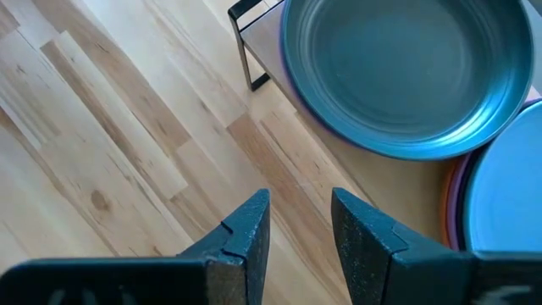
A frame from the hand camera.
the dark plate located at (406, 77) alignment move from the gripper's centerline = Right: 94 mm; up: 35 mm
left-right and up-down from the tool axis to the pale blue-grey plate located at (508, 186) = Right: 169 mm; down: 43 mm
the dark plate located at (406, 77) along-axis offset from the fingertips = 134 mm
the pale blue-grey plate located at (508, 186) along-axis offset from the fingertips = 93 mm
